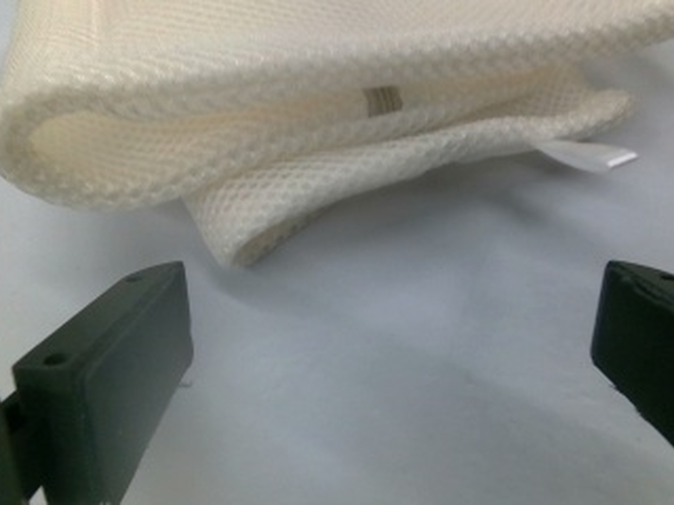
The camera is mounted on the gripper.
(1) Is the small white label at 595,156 more remote from the camera than point 546,57? Return a boolean.
Solution: true
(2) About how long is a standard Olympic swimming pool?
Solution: A standard Olympic swimming pool is 50 metres long.
(3) camera distance: point 485,49 less than point 142,316? Return a boolean.
Solution: false
(4) At what distance from the camera does point 135,373 appear? Use a full sentence.
Solution: From the lens, point 135,373 is about 7.6 centimeters away.
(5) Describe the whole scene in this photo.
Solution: A folded, cream-coloured mesh item lies across the top of a plain, pale surface, with a small white tag sticking out on the right. Two dark gripper jaws reach in from the lower left and right edges, with empty space between them.
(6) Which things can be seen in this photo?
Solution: Folded off-white mesh cloth with a white tag, two dark gripper jaws, pale surface
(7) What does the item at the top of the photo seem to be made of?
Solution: It seems to be made of a soft, woven mesh fabric.
